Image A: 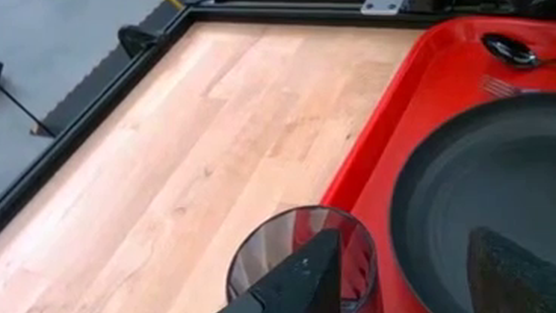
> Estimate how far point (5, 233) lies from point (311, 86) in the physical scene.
0.371 m
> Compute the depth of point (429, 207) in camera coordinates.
0.396 m
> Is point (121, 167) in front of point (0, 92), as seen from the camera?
yes
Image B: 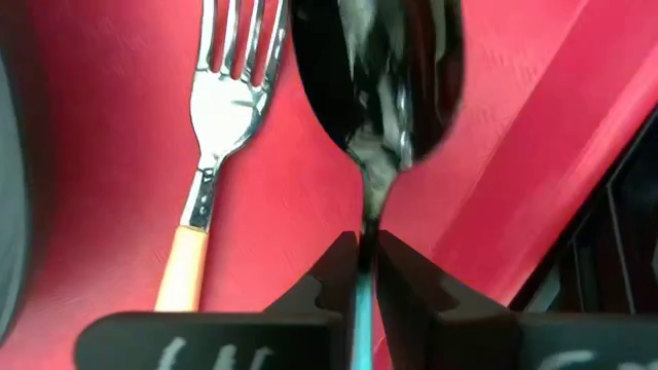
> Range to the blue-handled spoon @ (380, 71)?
0.077 m
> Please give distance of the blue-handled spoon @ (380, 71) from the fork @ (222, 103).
0.049 m
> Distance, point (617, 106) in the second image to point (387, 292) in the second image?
0.078 m
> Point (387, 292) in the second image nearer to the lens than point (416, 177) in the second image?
yes
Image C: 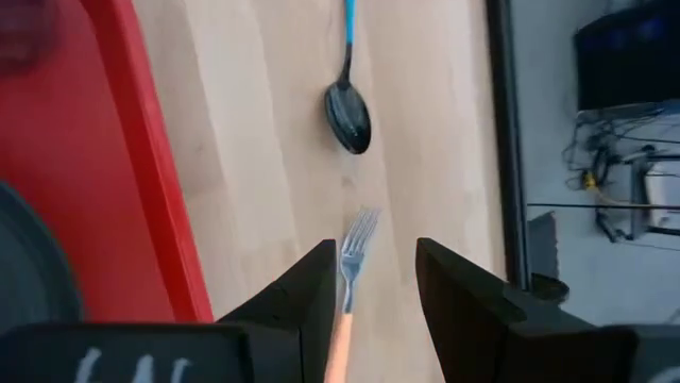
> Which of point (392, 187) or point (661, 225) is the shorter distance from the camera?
point (392, 187)
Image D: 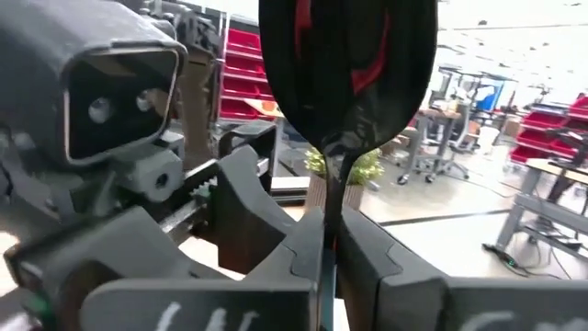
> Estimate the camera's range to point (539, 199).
2.136 m
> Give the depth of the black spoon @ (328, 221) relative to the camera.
0.090 m
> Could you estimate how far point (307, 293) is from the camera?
0.034 m
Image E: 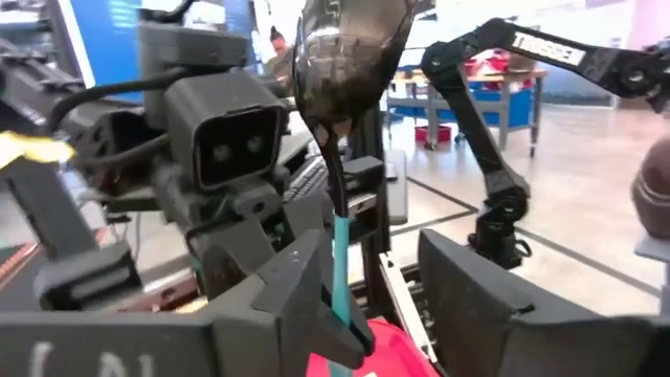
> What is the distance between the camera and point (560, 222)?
2.120 m
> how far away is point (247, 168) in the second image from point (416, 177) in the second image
0.055 m
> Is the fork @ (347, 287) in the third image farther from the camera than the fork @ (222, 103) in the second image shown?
yes
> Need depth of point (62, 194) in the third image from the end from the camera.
0.187 m
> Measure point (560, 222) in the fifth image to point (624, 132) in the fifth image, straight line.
2.411 m
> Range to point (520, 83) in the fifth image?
2.835 m
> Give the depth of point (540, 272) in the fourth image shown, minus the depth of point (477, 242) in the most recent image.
1.494 m
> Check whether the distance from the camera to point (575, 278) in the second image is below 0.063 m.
no
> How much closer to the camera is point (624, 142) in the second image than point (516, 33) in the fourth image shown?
3.836 m
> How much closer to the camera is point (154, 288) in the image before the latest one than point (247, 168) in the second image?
0.073 m
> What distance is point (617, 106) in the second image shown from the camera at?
0.086 m
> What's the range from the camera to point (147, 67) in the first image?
0.723 m
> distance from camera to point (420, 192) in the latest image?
2.900 m
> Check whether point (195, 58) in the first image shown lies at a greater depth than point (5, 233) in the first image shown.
yes
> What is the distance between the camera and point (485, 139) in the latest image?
0.555 m
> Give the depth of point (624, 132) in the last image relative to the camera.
3.621 m
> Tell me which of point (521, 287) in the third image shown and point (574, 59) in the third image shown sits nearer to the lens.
point (521, 287) in the third image shown
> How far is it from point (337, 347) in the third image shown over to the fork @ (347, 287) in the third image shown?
0.050 m
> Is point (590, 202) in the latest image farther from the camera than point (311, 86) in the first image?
yes
